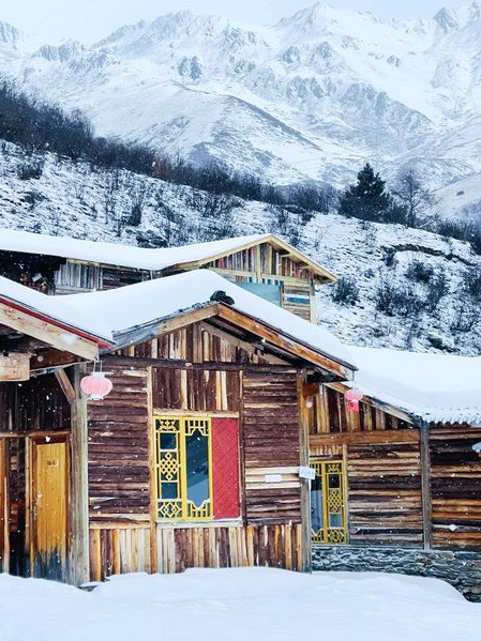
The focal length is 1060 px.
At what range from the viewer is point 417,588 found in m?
16.9

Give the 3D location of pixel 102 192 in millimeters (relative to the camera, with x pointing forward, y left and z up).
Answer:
(43558, 5718, 5319)

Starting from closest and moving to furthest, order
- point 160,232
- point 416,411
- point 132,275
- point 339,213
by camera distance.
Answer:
point 416,411, point 132,275, point 160,232, point 339,213

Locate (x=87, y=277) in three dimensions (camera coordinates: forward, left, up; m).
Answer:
(26.00, 3.78, 1.06)

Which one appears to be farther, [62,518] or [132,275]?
[132,275]

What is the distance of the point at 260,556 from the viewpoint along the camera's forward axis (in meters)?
16.1

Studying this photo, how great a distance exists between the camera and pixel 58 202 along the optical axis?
40.4 m

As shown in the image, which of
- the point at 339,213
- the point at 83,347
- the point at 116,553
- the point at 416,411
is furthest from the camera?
the point at 339,213

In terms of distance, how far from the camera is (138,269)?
87.3ft

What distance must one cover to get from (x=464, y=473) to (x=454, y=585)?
1.98 metres

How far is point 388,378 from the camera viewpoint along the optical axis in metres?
20.6

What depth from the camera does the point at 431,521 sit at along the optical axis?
1943 cm

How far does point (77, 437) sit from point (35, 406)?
1.50 metres

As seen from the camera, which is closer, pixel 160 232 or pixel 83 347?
pixel 83 347

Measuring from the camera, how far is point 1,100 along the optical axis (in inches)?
1915

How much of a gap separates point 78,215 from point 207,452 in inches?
1003

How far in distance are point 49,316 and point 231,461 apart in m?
7.61

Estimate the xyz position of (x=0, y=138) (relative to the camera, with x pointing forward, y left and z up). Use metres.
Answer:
(44.04, 10.08, 7.65)

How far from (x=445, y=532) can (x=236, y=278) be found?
37.9 feet

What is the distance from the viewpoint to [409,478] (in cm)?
1975

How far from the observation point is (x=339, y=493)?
20771 mm

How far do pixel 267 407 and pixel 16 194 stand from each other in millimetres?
25324

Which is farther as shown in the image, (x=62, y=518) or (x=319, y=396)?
(x=319, y=396)
